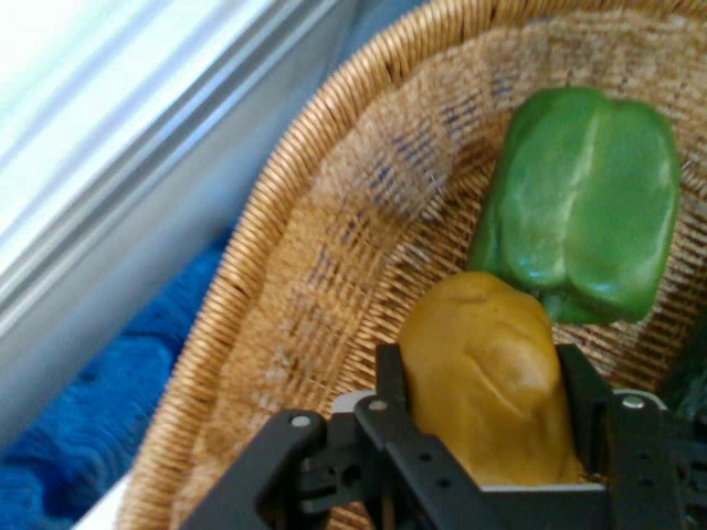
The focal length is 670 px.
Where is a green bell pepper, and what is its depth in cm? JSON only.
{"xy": [581, 204], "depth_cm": 22.4}
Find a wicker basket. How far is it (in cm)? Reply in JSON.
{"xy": [275, 275], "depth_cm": 25.5}
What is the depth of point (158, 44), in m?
0.351
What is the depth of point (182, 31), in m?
0.352
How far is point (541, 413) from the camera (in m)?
0.151
